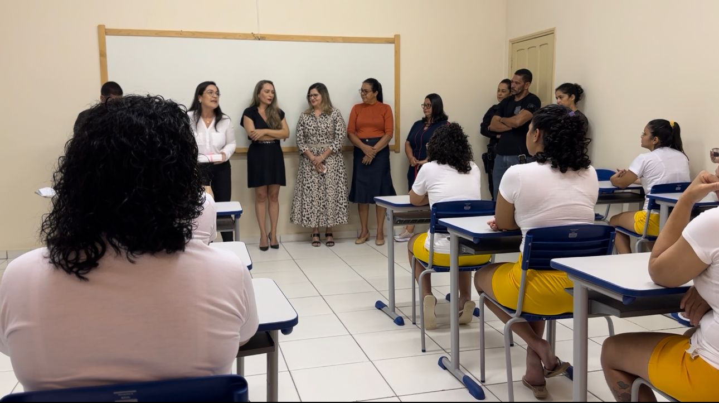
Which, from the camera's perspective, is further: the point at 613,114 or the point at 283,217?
the point at 283,217

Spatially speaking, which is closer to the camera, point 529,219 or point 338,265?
point 529,219

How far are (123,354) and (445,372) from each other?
208cm

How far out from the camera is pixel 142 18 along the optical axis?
228 inches

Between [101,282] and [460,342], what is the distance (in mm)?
2535

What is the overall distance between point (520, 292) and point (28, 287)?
188 cm

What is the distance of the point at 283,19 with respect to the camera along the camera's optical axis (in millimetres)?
6156

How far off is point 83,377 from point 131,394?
0.61ft

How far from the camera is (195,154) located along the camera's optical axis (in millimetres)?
1316

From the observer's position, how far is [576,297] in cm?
198

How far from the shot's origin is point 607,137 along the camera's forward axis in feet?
17.0

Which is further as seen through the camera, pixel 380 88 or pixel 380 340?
pixel 380 88

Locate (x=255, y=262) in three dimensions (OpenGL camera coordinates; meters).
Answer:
(-0.97, -0.57, -5.49)

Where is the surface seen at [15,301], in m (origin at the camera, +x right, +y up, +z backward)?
(-0.68, -0.20, -1.17)

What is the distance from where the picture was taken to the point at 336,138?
20.1 ft

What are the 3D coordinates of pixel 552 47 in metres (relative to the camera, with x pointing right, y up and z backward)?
(1.93, 1.53, -5.89)

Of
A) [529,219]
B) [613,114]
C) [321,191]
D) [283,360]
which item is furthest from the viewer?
[321,191]

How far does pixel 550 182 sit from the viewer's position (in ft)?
8.39

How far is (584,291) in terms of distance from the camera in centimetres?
193

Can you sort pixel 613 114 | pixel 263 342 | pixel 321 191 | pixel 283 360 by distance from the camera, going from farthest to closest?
pixel 321 191 > pixel 613 114 > pixel 283 360 > pixel 263 342

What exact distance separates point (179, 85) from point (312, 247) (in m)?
2.12

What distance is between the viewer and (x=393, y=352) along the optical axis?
10.6 ft

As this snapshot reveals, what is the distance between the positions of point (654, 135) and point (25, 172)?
5.55 meters
